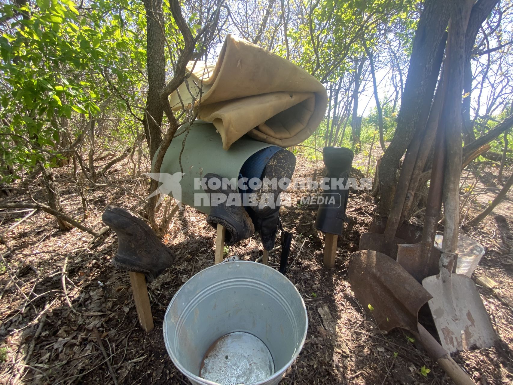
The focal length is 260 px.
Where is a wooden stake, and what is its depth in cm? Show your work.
Position in the image: (141, 300)
Edges: (135, 272), (148, 331)
Span in the image = √((148 - 135)² + (331 - 272)²) = 60 px
Real span ≈ 20.2 cm
Distance from the camera = focal length × real span / span in the image = 260 × 20.2 / 60 = 87.5 cm
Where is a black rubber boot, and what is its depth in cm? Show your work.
Position in the image: (271, 196)
Edges: (264, 248), (283, 149)
Span in the image = √((283 - 264)² + (248 - 149)²) = 101 px
Real span ≈ 34.2 cm
Distance from the camera = focal length × real span / span in the image = 260 × 34.2 / 101 = 88.0 cm
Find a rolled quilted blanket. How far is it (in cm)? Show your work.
Position in the image: (253, 95)
Edges: (185, 81), (325, 110)
Span in the image = √((325 - 185)² + (110 - 81)²) = 143 px
Real span ≈ 45.0 cm
Distance from the camera = focal length × real span / span in the image = 260 × 45.0 / 143 = 81.8 cm
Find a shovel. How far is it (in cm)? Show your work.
Position in the image: (450, 286)
Edges: (450, 27), (460, 348)
Span in the image = √((460 - 450)² + (348 - 27)²) = 321 px
Real span ≈ 118.2 cm
Distance from the camera = focal length × real span / span in the image = 260 × 118.2 / 321 = 95.7 cm
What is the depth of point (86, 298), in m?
1.037
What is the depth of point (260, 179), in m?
0.846
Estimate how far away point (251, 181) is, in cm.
84.1
